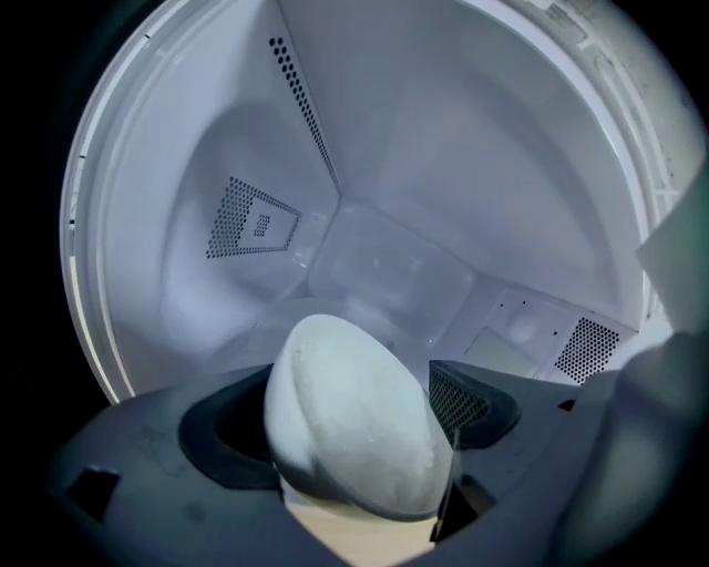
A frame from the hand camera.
Where along the depth axis is the spot at (472, 330), counting from the camera in meters? Return JSON. -> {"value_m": 0.231}
between the spot at (225, 241) and the spot at (408, 276) which is further from camera
Return JSON. -> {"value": "spot at (408, 276)"}
How far back from the lens is the spot at (393, 240) in meters? Return JSON. -> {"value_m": 0.278}
the depth at the spot at (347, 238) in meters? Return JSON. -> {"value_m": 0.276}
Taking 0.1 m as the threshold, is the spot at (483, 301) beyond it from the camera? Return JSON. -> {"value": true}
0.08 m — is the spot at (255, 282) closer than that to the camera? Return JSON. -> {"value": false}
What is the direct line distance between the spot at (472, 330) and the spot at (225, 241) in meters? Return JSON. -> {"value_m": 0.327}
